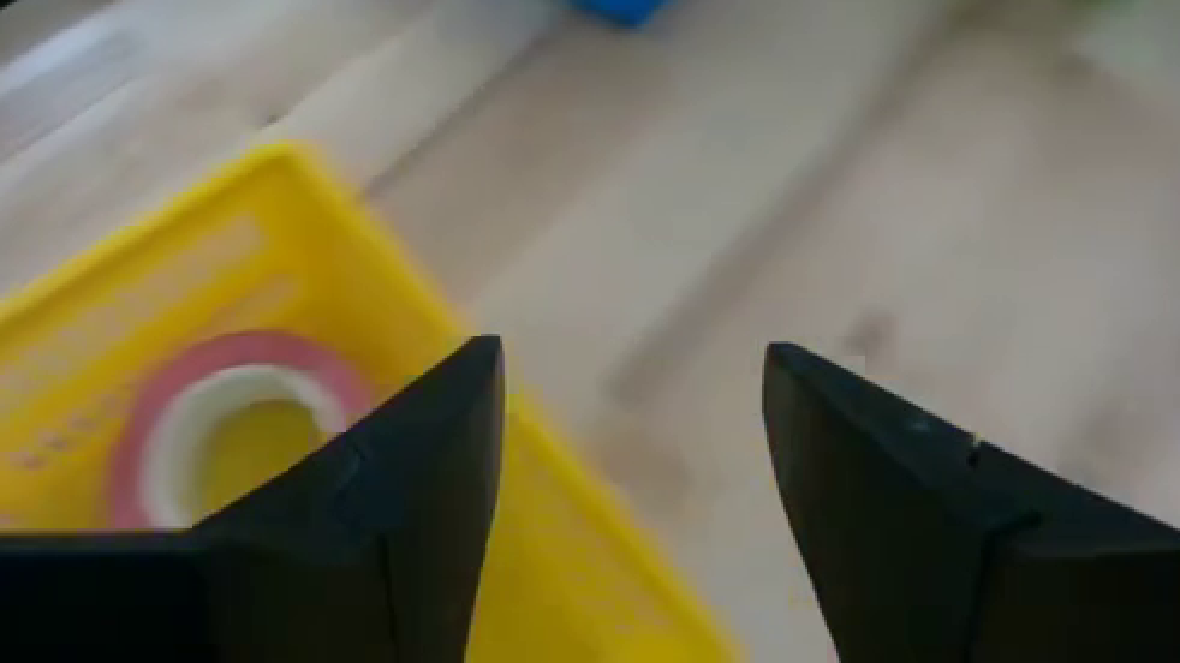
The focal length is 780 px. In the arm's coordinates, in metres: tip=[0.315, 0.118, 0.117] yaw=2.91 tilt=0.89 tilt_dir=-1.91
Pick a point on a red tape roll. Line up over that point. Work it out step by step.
Red tape roll: at (234, 428)
Going straight down, the gripper lands at: (569, 490)
Gap right in the picture ≈ -0.086 m
Gap up in the picture ≈ 0.023 m
Picture right, in the arm's axes = (cos(yaw), sin(yaw)) = (cos(2.91), sin(2.91)) = (-0.973, 0.230)
Picture up, in the arm's axes = (-sin(yaw), cos(yaw)) = (-0.230, -0.973)
Move = gap right * picture right + gap up * picture up = -0.086 * (-0.973, 0.230) + 0.023 * (-0.230, -0.973) = (0.078, -0.042) m
Goal = tip + move = (0.315, 0.118) + (0.078, -0.042) = (0.393, 0.076) m
Distance to move = sqrt(0.078^2 + (-0.042)^2) = 0.089 m
Lined up to begin with (within 0.02 m)? 0.089 >= 0.02, so no
